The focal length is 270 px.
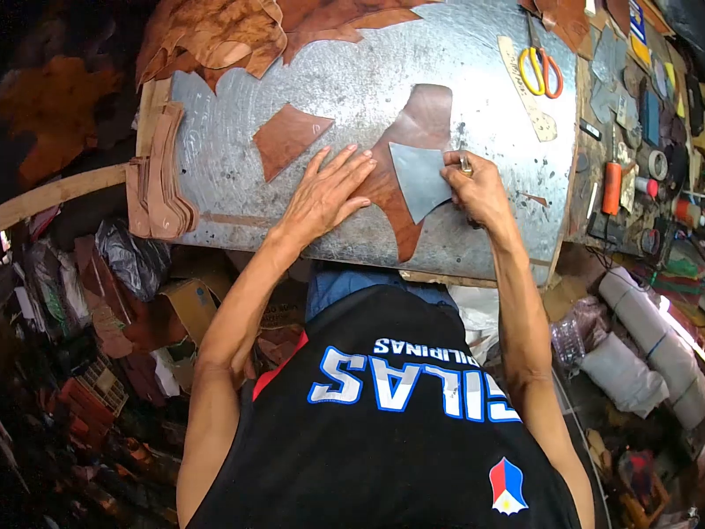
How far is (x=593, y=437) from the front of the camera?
0.784 meters

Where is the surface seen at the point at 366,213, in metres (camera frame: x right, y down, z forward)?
(0.021, -0.080, 0.421)

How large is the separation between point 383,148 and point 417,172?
62 mm

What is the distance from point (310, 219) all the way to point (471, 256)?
0.893 ft

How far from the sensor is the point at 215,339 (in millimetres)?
320

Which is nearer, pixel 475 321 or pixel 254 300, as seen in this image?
pixel 254 300

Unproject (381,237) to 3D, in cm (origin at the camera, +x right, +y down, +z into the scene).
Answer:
(4.7, -4.3, 43.2)

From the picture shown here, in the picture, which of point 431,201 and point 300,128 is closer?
point 300,128

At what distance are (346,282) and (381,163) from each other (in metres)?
0.245

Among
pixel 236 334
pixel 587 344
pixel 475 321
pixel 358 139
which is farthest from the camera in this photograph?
pixel 587 344

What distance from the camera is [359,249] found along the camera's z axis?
0.438m

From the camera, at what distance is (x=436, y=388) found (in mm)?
242

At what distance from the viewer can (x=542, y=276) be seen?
0.428 meters

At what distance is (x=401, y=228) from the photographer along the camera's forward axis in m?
0.424

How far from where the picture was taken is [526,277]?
0.299m

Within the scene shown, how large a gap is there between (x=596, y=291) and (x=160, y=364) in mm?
2872

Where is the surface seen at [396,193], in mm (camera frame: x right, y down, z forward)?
(67, -108, 403)

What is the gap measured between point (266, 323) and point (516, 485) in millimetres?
1203

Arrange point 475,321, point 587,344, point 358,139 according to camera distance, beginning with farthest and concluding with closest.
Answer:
point 587,344 > point 475,321 > point 358,139

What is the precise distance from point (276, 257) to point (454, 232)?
28.0 centimetres

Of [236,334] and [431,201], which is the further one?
[431,201]

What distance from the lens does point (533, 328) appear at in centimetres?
30.3

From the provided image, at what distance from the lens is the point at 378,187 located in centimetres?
40.3
